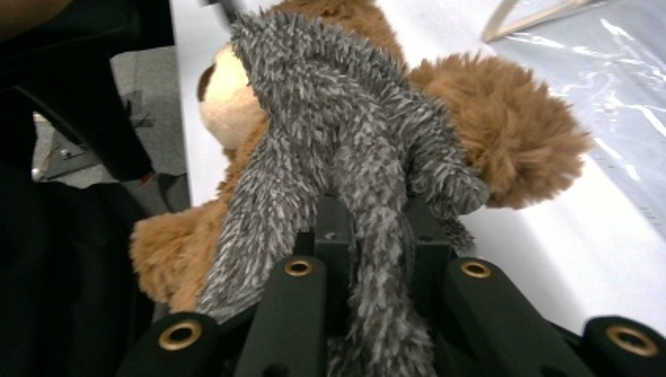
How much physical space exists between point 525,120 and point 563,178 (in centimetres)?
2.1

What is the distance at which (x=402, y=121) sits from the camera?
11.3 cm

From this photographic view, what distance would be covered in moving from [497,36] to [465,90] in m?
0.223

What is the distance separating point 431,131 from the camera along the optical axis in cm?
10.8

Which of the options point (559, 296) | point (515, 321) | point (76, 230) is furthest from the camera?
point (76, 230)

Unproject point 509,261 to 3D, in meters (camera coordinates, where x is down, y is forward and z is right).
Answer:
(0.045, 0.210, 0.109)

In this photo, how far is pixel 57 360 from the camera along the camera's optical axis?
244 mm

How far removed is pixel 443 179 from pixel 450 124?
24 millimetres

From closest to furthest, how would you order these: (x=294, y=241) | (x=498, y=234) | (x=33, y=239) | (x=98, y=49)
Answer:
(x=294, y=241), (x=498, y=234), (x=33, y=239), (x=98, y=49)

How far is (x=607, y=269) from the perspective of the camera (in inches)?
7.86

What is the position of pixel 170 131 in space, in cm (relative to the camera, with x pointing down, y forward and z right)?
(-21.1, 125.9, -60.1)

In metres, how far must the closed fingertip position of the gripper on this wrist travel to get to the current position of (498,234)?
0.147

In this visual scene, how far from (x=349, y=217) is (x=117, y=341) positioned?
0.283 m

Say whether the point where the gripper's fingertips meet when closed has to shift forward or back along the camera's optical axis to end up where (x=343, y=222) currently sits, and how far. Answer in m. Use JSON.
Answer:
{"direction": "back", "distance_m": 0.031}

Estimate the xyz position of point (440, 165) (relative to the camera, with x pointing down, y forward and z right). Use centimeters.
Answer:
(-0.7, 10.1, 3.2)

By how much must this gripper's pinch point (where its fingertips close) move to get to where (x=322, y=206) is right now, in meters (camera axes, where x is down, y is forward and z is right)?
(-0.002, -0.023, -0.011)

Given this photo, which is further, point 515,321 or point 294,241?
point 294,241

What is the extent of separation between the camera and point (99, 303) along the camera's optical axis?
0.275 m

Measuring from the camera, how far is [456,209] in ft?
0.339

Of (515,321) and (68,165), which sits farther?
(68,165)

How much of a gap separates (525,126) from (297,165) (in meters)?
0.073

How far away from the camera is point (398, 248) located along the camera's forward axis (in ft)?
0.263

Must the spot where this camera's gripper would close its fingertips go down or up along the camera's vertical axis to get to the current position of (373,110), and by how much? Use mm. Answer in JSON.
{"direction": "up", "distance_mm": 30}

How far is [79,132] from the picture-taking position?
1.501 feet

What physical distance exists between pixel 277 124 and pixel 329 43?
0.039 metres

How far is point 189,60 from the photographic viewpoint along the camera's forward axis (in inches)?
14.16

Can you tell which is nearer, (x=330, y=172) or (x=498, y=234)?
(x=330, y=172)
